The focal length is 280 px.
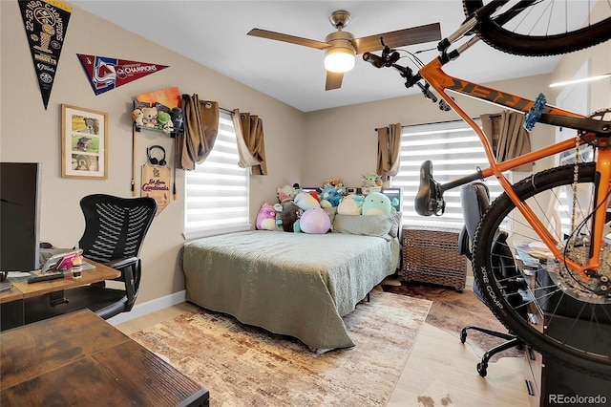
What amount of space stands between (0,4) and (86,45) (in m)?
0.47

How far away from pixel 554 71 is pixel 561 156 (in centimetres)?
123

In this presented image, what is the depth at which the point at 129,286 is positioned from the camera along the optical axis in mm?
1686

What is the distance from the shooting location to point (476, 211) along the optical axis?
158 centimetres

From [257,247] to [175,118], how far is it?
1.51 meters

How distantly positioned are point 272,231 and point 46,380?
3158mm

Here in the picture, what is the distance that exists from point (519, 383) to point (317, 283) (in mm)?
1364

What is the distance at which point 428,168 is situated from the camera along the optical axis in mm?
1178

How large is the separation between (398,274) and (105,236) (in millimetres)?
3370

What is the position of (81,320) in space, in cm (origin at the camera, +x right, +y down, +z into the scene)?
(-67, 35, 82)

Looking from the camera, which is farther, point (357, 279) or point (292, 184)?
point (292, 184)

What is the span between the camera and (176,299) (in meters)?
2.89

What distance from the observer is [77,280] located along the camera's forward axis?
3.97 ft

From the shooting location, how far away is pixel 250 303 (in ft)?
7.52

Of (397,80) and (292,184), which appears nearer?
(397,80)

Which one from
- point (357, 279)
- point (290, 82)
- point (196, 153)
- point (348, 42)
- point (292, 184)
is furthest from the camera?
point (292, 184)

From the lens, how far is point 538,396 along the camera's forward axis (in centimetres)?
127

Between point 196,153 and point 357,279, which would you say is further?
point 196,153

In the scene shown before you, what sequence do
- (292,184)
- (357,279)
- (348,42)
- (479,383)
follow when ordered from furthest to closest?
(292,184)
(357,279)
(348,42)
(479,383)

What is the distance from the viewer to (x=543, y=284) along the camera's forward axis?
128 cm

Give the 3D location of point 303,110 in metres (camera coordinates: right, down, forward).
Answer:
(-0.04, -1.60, 4.75)

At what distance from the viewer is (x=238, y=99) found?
3543 millimetres

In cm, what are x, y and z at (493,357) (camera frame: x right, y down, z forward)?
(128, 106, 189)
